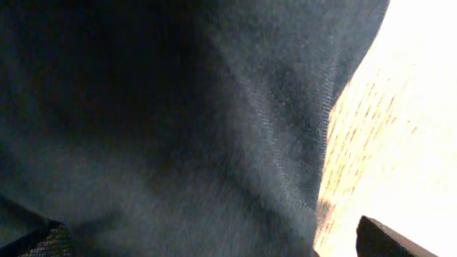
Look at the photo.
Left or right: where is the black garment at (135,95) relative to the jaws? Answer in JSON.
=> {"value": "left"}
